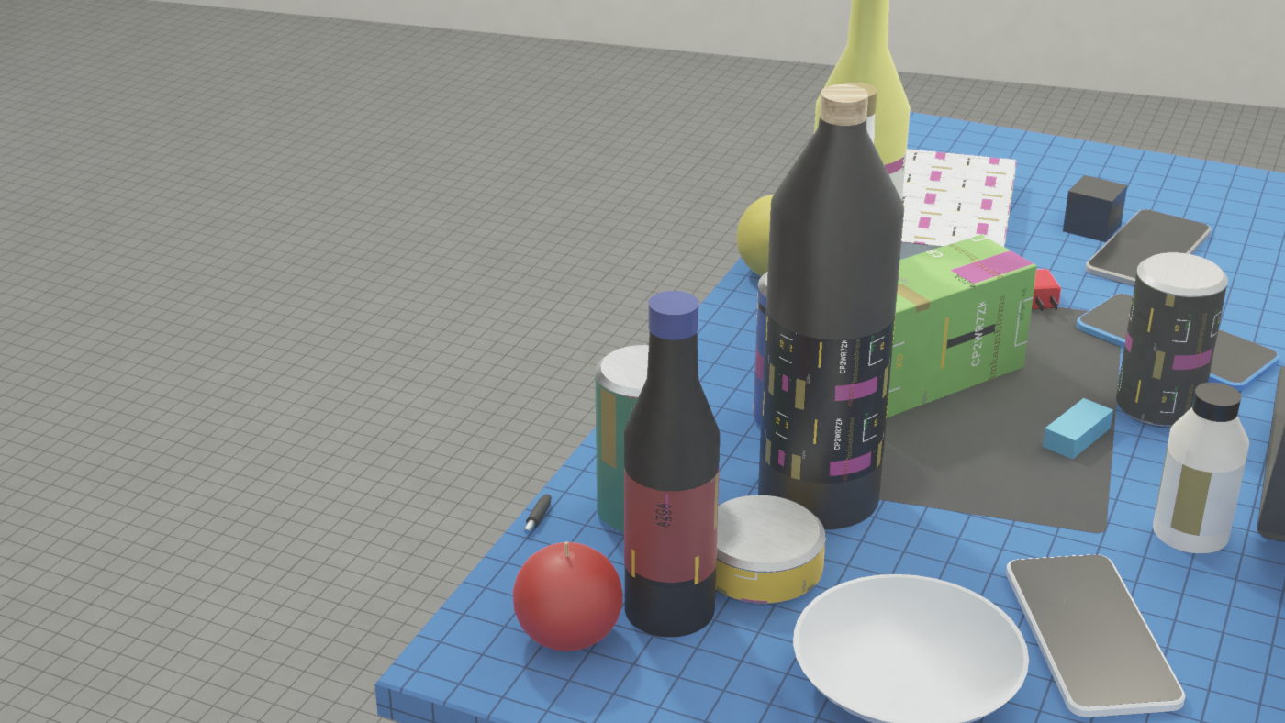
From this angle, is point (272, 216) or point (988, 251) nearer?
point (988, 251)

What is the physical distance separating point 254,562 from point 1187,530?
1.356 meters

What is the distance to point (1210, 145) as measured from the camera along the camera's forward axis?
3387 millimetres

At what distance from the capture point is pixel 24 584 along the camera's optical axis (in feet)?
7.234

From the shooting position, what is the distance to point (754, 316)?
1.510m

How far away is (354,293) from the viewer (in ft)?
9.402

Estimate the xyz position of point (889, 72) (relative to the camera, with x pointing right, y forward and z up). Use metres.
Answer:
(0.196, 1.398, 0.229)

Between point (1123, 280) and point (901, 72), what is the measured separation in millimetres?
2224

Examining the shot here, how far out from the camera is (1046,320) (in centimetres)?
150.4

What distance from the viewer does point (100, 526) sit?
7.586 feet

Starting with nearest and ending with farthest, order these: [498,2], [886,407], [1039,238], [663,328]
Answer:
[663,328], [886,407], [1039,238], [498,2]

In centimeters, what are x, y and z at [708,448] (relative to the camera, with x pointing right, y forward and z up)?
(4.0, 108.0, -5.3)

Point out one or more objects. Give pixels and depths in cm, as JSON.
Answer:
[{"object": "plug", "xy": [538, 513], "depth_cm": 124.5}, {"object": "block", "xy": [1078, 428], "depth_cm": 132.6}]

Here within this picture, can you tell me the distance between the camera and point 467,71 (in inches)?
146.08

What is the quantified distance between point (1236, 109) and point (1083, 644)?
2673 mm

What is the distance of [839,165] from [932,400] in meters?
0.326

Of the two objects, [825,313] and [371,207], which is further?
[371,207]

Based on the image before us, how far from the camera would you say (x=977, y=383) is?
1412 mm
